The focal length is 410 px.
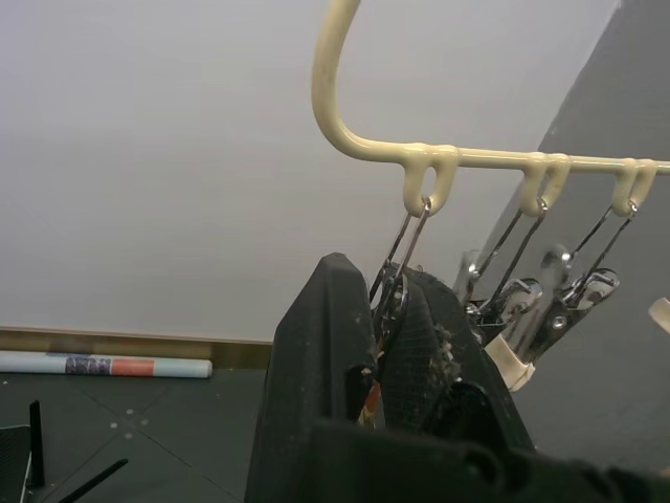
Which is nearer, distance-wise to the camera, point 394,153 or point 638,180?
point 394,153

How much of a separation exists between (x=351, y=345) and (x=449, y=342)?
1.7 centimetres

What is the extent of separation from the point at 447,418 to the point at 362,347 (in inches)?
0.69

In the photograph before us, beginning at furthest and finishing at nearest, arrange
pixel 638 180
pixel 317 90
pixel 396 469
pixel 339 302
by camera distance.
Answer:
1. pixel 638 180
2. pixel 317 90
3. pixel 339 302
4. pixel 396 469

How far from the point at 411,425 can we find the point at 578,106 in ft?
3.130

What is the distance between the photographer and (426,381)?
67mm

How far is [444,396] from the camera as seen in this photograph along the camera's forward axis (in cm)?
6.4

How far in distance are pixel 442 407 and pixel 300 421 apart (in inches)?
0.87

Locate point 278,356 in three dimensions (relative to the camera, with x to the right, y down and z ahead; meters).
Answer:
(-0.009, 0.018, 0.071)

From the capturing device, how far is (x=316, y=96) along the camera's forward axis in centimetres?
11.1

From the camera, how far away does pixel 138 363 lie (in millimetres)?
969

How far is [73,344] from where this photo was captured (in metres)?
0.913

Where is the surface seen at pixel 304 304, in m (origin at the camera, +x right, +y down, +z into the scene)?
(-0.006, 0.010, 0.077)

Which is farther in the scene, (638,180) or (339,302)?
(638,180)

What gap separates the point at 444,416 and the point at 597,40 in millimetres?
1015

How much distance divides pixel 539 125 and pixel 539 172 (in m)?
0.866

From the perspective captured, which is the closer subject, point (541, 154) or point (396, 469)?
point (396, 469)

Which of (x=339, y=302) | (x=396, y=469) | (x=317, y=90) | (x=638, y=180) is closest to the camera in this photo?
(x=396, y=469)

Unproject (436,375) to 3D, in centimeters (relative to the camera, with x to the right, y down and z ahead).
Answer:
(1.6, 2.0, 6.6)

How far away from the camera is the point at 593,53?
792 mm

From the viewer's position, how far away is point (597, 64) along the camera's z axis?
78.3cm

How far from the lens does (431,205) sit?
13.2 centimetres

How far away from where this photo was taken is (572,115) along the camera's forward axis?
0.837m
